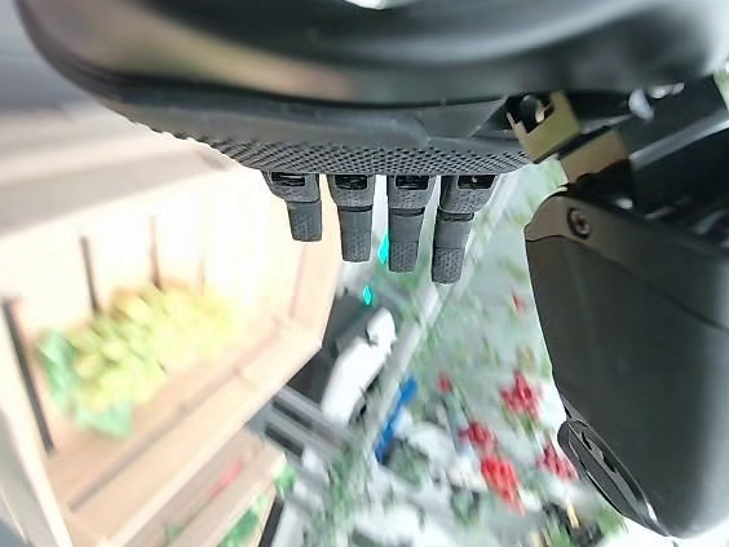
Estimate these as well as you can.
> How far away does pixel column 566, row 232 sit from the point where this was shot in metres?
0.07 m
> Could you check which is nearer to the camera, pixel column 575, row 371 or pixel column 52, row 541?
pixel column 575, row 371
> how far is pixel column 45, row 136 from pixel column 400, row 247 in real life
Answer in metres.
0.28 m
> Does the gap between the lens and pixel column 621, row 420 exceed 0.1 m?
no
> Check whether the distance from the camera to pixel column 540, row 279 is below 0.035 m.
no
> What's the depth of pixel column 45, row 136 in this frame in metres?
0.29 m
